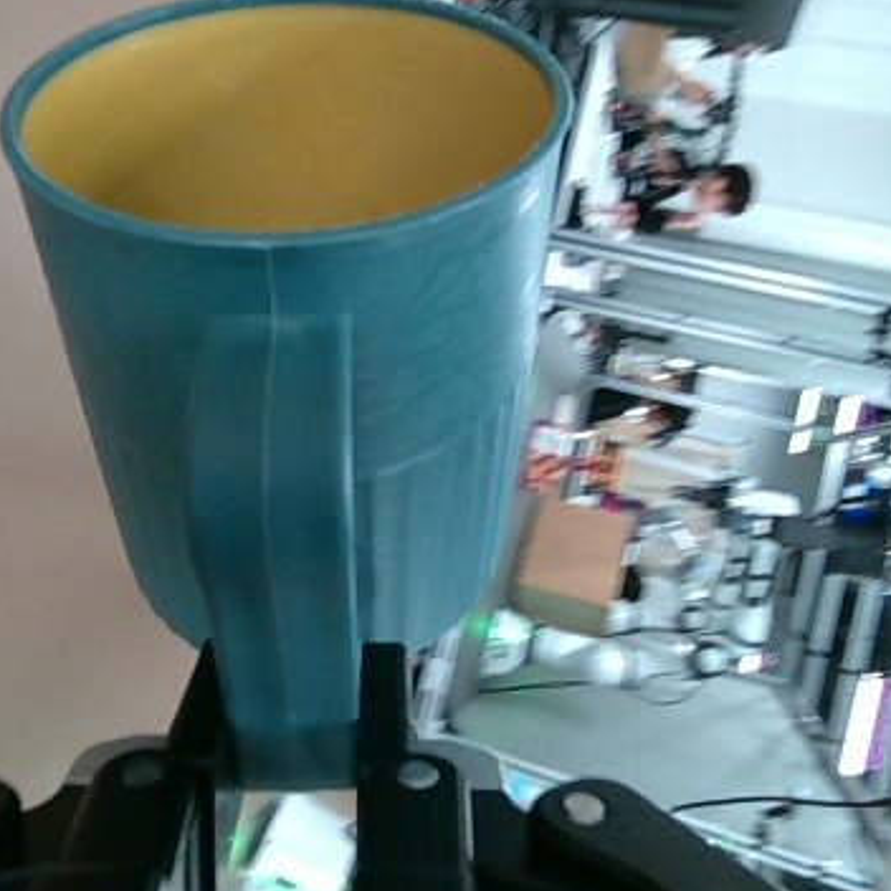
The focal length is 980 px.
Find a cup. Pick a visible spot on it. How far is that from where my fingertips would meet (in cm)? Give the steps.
Where the fingertips would meet: pixel (303, 695), depth ≈ 16.4 cm
Cup: pixel (287, 188), depth ≈ 17.5 cm
Ahead = object depth − fingertip depth = 17.5 − 16.4 = 1.1 cm
Right of the fingertips ≈ -0.3 cm
Down from the fingertips ≈ -8.7 cm
Straight-line distance = √(ahead² + right² + down²) = √(1.1² + (-0.3)² + (-8.7)²) = 8.8 cm
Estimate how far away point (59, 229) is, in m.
0.11
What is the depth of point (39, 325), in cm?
56.4
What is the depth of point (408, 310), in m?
0.12
